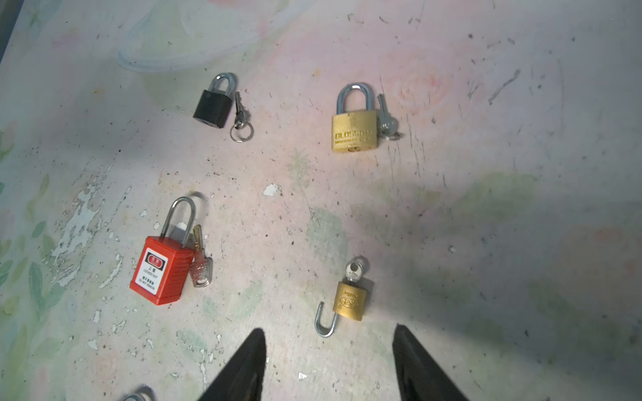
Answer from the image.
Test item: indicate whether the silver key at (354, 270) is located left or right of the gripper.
Right
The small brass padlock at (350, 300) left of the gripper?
No
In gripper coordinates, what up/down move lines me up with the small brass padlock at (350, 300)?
Down: 3.5 centimeters
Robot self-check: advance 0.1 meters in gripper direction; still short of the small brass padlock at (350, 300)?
No
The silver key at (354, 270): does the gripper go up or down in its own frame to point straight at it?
Down
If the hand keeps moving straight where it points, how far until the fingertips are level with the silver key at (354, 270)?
About 6.7 centimeters
